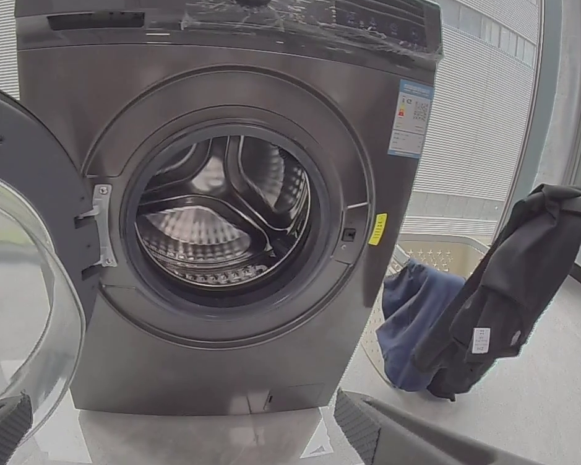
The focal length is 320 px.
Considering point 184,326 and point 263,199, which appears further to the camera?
point 263,199

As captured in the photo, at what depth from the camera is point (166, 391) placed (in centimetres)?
57.1

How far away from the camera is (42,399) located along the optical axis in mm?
240

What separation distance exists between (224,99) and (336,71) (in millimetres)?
155

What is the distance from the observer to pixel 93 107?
13.04 inches

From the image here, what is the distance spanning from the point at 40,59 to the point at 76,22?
0.216ft

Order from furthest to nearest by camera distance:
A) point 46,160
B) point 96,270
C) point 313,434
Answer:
point 313,434, point 96,270, point 46,160

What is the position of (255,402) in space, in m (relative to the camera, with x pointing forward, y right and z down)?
(0.659, -0.058, 0.370)

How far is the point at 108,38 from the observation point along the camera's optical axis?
304mm

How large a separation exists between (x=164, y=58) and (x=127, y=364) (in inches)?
20.42

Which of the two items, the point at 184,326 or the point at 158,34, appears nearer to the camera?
the point at 158,34

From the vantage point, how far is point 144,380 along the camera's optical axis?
543mm

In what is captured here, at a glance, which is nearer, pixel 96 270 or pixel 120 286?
pixel 96 270

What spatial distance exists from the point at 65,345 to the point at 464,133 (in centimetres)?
182.6

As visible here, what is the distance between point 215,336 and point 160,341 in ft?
0.321

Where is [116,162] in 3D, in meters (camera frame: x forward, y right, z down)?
(0.378, -0.226, -0.097)

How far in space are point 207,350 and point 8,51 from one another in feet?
3.941

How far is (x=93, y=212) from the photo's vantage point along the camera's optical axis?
0.362 m

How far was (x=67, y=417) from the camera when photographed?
0.522 metres

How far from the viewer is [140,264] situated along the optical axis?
0.454 metres

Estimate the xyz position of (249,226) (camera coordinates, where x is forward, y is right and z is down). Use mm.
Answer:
(805, -100, -16)

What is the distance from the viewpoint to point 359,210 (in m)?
0.530

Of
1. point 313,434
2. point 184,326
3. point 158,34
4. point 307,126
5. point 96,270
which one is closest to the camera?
point 158,34
